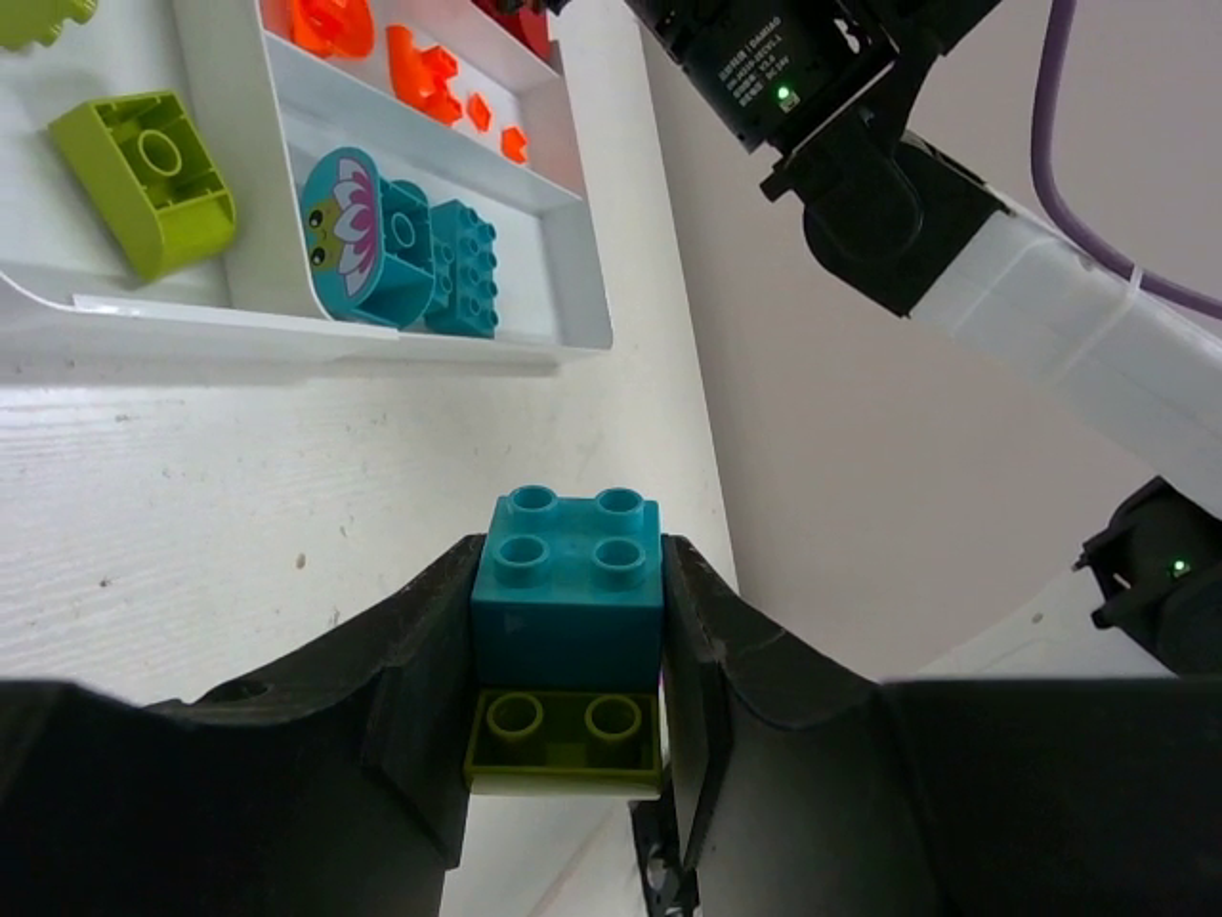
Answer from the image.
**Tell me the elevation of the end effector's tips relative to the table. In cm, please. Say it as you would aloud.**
fifteen centimetres

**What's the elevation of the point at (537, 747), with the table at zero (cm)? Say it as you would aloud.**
fifteen centimetres

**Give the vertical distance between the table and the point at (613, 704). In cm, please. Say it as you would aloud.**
sixteen centimetres

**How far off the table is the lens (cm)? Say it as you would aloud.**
twenty-two centimetres

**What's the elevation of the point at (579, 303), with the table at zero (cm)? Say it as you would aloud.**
two centimetres

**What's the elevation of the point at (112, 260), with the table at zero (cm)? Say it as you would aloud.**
zero centimetres

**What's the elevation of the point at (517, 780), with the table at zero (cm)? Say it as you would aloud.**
fifteen centimetres

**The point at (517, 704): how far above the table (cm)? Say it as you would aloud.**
fifteen centimetres

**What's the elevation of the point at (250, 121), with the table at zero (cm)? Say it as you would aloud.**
three centimetres

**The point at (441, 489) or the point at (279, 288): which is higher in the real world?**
the point at (279, 288)

